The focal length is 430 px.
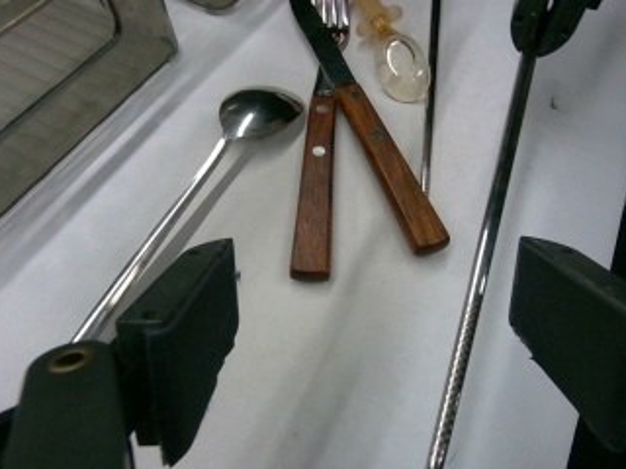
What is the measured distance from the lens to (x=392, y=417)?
150 mm

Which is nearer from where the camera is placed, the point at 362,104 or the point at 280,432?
the point at 280,432

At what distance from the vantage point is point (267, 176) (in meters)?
0.202

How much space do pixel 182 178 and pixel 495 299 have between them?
0.150m

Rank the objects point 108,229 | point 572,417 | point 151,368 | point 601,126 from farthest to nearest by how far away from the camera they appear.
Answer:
point 601,126 → point 108,229 → point 572,417 → point 151,368

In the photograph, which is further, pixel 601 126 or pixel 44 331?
pixel 601 126

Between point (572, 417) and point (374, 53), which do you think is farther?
point (374, 53)

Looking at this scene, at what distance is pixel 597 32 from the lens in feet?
0.822

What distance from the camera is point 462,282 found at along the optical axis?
17.4 cm

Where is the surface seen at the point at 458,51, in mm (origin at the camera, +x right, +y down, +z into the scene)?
(86, -107, 243)

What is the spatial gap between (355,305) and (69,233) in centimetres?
12.7

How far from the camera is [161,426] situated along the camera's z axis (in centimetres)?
6.8

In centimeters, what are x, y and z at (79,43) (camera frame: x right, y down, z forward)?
(-10.0, -8.2, 18.8)

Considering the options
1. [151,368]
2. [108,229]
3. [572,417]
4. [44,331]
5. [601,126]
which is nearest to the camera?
[151,368]

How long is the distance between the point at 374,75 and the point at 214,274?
18.4 cm

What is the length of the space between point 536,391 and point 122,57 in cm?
23.4

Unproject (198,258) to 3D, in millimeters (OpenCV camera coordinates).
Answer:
(-24, 5, 90)

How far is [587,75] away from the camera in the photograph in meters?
0.233

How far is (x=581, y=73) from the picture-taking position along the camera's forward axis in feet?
0.765

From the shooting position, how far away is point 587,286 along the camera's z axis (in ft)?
0.243

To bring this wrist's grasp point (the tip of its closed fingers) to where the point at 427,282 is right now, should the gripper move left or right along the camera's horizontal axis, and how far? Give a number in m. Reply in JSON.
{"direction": "right", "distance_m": 0.030}

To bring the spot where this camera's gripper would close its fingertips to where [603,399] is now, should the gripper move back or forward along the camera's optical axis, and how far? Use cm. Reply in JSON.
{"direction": "back", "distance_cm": 4.3}

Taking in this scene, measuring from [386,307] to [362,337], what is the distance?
0.015 meters

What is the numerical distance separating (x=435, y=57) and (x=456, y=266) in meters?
0.131

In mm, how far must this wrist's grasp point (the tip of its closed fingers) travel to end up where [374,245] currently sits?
72

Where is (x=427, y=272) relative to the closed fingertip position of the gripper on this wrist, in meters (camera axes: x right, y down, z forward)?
(0.031, 0.009, 0.064)

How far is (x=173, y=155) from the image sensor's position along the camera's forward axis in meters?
0.210
